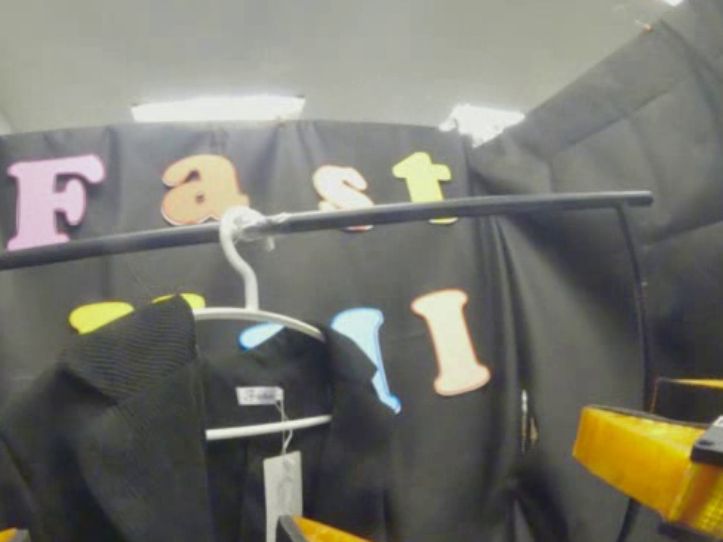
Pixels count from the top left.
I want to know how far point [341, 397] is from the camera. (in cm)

Maybe 42.6 cm.

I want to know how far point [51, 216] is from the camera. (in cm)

Maybe 106.6 cm.

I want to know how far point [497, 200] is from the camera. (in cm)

Maybe 47.9 cm.

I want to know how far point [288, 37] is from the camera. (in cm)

Maybe 237.6 cm.

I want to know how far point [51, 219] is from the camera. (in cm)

Maybe 106.3 cm.

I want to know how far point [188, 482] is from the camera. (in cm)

Maybe 23.1 cm.

